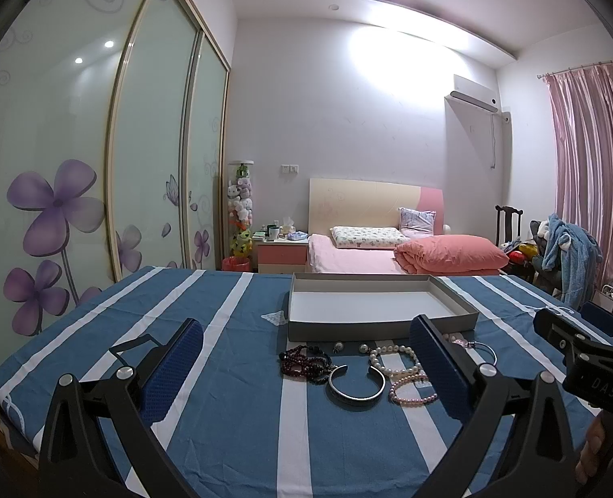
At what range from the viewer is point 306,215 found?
2.433 meters

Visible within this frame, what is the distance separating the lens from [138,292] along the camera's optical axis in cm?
43.9

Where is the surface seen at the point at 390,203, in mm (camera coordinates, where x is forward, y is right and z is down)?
(2362, 841, -450)

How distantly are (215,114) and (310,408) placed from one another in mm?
2348

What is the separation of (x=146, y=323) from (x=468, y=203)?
3.123m

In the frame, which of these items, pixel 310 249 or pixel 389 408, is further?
pixel 310 249

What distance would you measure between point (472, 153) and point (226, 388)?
10.619 feet

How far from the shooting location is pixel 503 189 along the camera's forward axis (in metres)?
2.441

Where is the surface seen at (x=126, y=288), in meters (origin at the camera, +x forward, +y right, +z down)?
(0.447, -0.403, 0.088)

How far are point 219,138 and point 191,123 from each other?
2.187 ft

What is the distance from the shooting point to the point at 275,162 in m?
2.308

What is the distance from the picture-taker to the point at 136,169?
3.151 ft

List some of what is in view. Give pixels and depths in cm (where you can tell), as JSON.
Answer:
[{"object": "shallow grey tray", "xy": [381, 331], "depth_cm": 33.3}, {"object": "silver cuff", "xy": [356, 387], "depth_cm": 24.9}, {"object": "cloth-covered table", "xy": [186, 308], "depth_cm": 40.4}, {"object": "white pearl bracelet", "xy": [393, 361]}, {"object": "dark bead bracelet", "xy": [304, 361]}, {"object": "pink pearl bracelet", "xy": [412, 393]}]

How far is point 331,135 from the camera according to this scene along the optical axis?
2266mm

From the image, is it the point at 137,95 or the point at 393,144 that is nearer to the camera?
the point at 137,95

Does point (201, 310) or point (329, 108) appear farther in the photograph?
point (329, 108)

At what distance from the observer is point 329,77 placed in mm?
2115

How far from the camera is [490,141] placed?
2301mm
